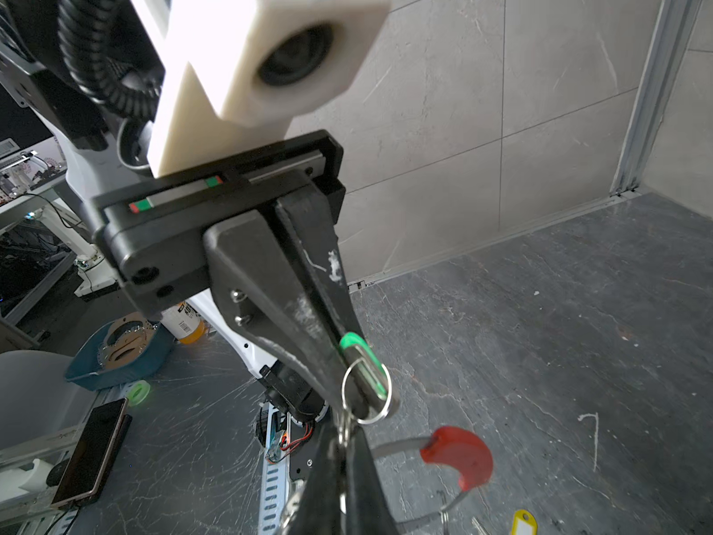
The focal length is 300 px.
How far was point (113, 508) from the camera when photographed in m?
0.476

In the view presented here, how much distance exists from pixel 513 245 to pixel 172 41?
0.690m

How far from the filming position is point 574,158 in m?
0.673

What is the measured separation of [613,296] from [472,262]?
231mm

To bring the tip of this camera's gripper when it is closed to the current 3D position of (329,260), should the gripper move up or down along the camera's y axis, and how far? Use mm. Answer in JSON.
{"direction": "up", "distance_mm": 53}

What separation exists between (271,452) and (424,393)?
10.13 inches

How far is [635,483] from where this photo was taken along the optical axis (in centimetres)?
34.2

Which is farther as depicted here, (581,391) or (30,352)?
(30,352)

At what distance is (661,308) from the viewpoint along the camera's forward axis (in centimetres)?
47.1

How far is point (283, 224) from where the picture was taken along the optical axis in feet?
0.353

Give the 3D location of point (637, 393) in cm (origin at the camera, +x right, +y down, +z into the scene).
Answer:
(36.2, 15.2, 40.2)

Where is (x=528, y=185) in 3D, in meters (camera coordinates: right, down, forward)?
(0.387, -0.174, 0.695)

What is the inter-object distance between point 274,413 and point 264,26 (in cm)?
55.7

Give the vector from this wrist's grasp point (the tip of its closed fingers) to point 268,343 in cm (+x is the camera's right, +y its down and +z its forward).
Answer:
(-3.4, -1.9, 3.6)

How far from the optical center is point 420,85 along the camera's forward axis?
0.545m

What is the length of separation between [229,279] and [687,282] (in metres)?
0.679

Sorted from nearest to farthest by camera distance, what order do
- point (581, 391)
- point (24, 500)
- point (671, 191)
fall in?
point (581, 391) < point (24, 500) < point (671, 191)

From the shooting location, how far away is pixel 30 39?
0.108 m

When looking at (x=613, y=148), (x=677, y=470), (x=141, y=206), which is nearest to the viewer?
(x=141, y=206)

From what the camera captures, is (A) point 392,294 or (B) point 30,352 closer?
(A) point 392,294

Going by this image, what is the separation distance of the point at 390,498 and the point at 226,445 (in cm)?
28.6

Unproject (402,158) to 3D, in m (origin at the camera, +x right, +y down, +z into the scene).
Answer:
(0.091, -0.208, 0.616)

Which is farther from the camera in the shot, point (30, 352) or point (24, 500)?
point (30, 352)

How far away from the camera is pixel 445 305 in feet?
1.923

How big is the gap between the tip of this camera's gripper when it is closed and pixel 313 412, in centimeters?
40.4

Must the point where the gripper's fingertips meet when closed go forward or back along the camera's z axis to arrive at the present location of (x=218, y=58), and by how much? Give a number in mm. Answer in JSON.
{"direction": "back", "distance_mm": 42}

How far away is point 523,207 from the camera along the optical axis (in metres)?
0.726
